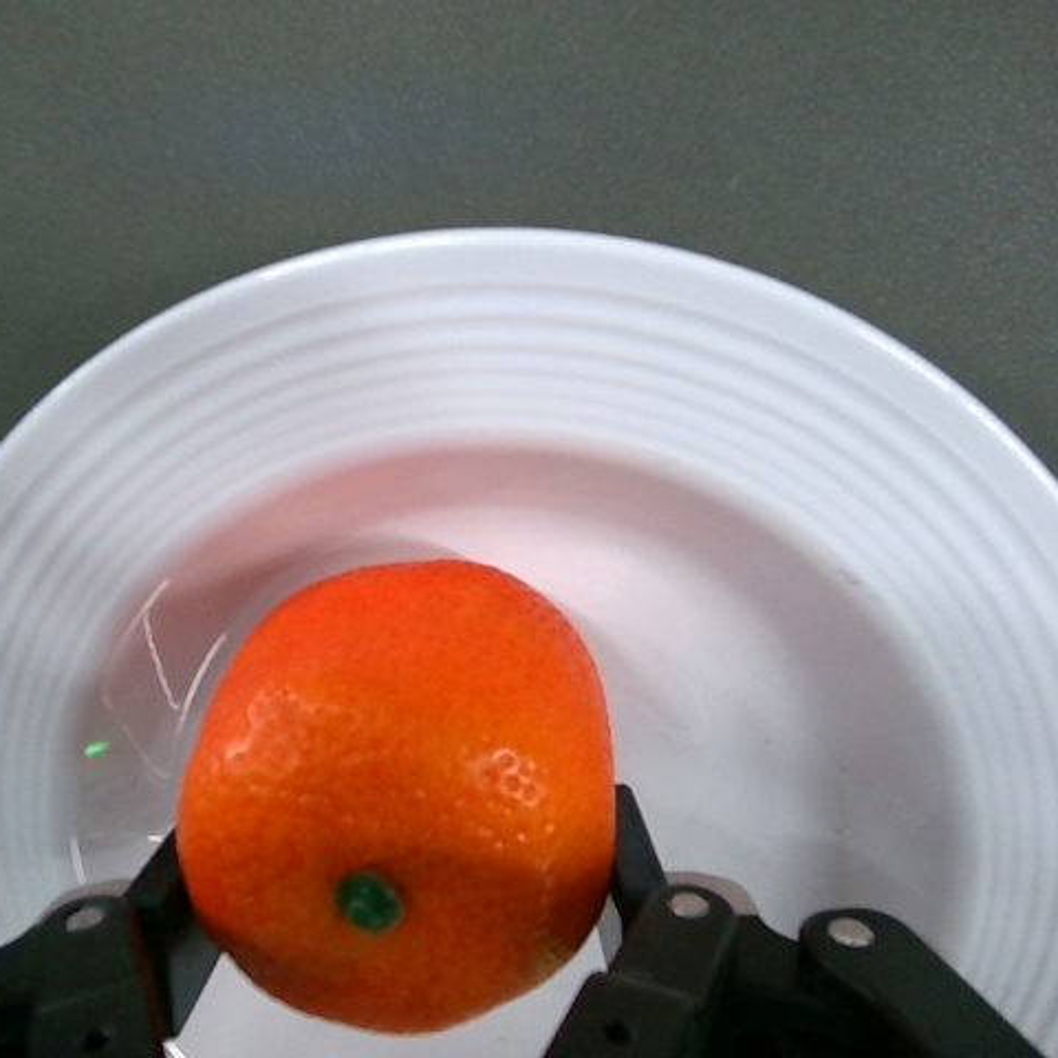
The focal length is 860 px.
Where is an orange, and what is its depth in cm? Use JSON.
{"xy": [393, 825], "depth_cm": 10.8}
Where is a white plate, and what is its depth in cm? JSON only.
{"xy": [865, 633], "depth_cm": 13.9}
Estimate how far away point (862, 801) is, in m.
0.152
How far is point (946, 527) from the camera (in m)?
0.126
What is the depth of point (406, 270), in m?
0.120
